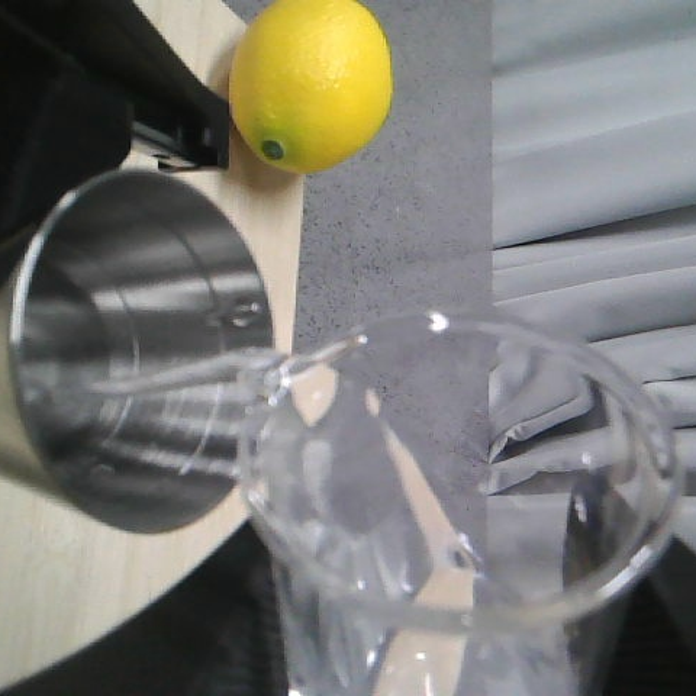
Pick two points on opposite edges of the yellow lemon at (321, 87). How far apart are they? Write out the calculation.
Real size ≈ 6.7 cm
Endpoints: (228, 87), (392, 87)
Apparent size = 392 - 228 = 164 px
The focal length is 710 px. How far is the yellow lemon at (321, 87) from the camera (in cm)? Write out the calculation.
Distance from the camera = focal length · real size / apparent size = 710 · 6.7 / 164 = 29.0 cm
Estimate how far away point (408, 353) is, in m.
0.118
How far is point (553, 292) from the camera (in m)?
0.634
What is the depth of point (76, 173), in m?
0.136
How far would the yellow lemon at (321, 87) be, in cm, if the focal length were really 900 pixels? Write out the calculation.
Distance from the camera = focal length · real size / apparent size = 900 · 6.7 / 164 = 36.8 cm
